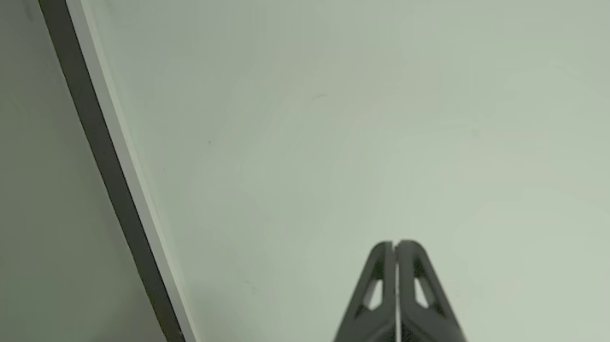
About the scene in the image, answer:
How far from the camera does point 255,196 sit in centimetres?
73.5

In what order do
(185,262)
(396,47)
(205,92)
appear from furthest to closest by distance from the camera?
(185,262) > (205,92) > (396,47)

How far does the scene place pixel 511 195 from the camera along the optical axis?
638 mm

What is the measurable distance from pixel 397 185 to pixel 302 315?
354 millimetres

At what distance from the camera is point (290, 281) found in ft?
2.640

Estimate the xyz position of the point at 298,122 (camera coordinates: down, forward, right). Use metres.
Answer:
(-0.073, 0.660, -0.007)

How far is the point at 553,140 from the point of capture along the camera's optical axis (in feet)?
1.923

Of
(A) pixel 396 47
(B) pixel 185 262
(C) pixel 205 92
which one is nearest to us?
(A) pixel 396 47

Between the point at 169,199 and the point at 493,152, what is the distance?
55.1 centimetres

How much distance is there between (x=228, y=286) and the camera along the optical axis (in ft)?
2.761

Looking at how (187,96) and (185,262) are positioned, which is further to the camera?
(185,262)

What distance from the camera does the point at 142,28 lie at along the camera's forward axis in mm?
650

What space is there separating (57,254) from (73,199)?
0.089 metres

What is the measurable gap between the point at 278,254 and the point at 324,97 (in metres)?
0.310

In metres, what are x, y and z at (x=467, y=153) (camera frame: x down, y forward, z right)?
(-0.029, 0.624, 0.252)

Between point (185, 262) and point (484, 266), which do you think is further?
point (185, 262)

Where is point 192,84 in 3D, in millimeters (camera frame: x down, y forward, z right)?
(-126, 671, -160)

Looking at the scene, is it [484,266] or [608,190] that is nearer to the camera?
[608,190]

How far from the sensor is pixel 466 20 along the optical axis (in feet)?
1.798

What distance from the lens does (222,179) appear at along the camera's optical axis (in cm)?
73.5

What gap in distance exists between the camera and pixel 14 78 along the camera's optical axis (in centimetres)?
62.7

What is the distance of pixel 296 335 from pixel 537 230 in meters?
0.533

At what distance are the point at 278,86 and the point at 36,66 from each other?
33.1cm
